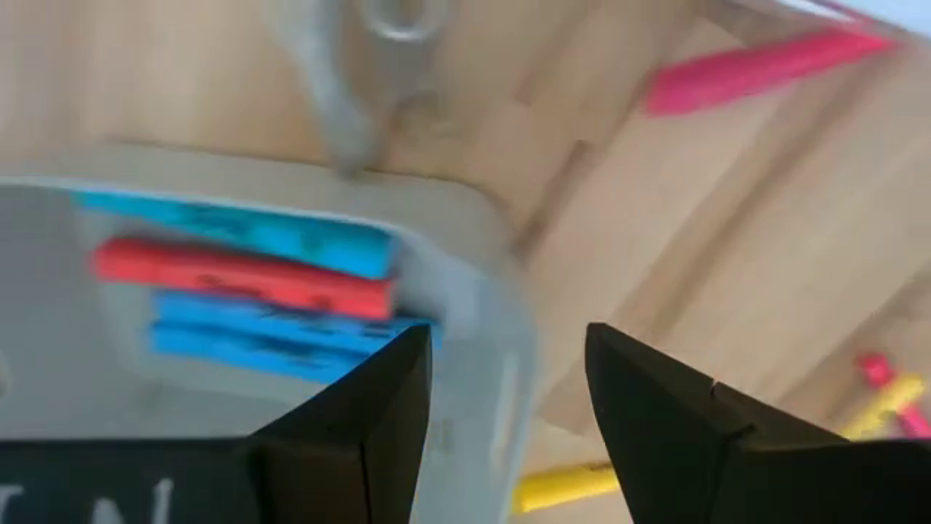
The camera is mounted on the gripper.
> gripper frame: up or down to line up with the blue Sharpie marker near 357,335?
In the gripper's own frame, pointing straight at the blue Sharpie marker near 357,335 requires the gripper to move down.
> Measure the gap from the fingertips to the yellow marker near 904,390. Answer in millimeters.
The fingertips are 188 millimeters from the yellow marker near 904,390.
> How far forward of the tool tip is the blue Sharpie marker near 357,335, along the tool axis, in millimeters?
75 millimeters more.
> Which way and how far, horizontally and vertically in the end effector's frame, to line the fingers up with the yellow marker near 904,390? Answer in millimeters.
To center the yellow marker near 904,390 on the tool axis, the gripper moves 167 millimeters to the right and 57 millimeters down.
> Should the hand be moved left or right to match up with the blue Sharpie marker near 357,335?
Left for the blue Sharpie marker near 357,335.
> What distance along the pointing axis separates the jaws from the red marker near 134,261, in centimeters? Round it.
7 centimeters in the pointing direction.
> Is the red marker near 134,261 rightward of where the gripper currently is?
No.
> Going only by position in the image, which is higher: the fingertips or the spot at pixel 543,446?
In the image, the fingertips appear higher than the spot at pixel 543,446.
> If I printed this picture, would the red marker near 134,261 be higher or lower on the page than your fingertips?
In the picture, the red marker near 134,261 appears higher than the fingertips.
